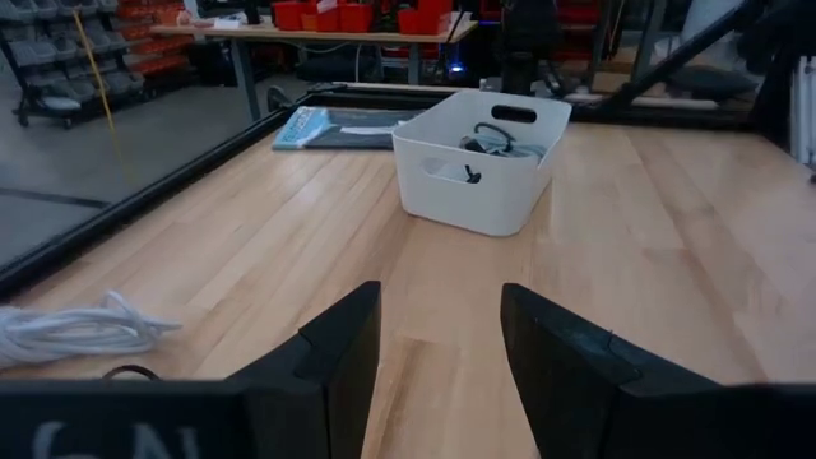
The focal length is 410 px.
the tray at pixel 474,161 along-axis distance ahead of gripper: 10.2 inches
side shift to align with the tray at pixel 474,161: 1.7 inches right
